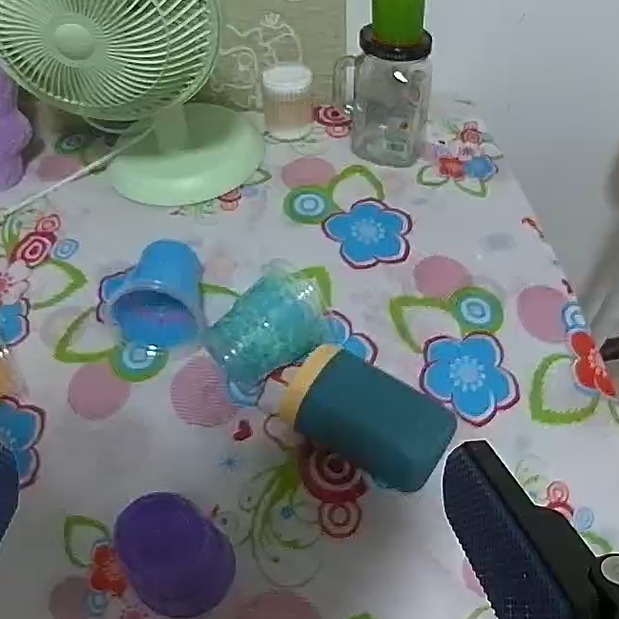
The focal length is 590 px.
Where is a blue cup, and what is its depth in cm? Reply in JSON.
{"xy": [167, 278], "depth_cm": 44.0}
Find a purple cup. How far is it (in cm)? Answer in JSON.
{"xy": [177, 558], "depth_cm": 28.6}
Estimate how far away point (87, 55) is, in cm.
42.7
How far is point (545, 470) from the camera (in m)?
0.365
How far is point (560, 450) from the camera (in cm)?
37.3
